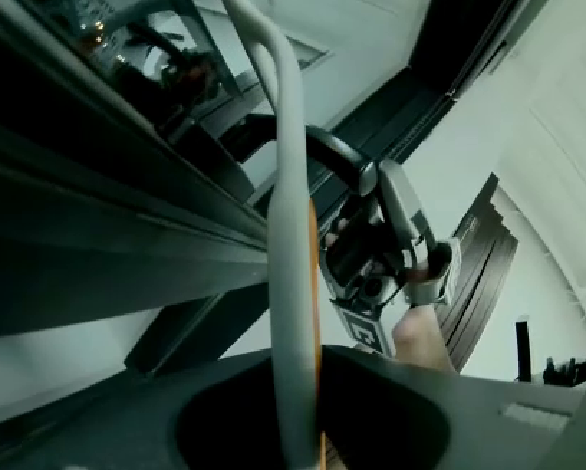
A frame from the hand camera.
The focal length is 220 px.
camera-to-surface at (326, 312) minus camera-to-surface at (287, 401), in inches? A rough figure will do.
Answer: It's 18 in deeper.
Guess how far the handle at (292, 239) is from the lens. In inches, please. A rough figure will do.
Answer: The camera is 3 in from the handle at (292, 239).
Depth to the surface at (418, 112), please. In inches, please. A rough figure will do.
Answer: I'd say 22 in.
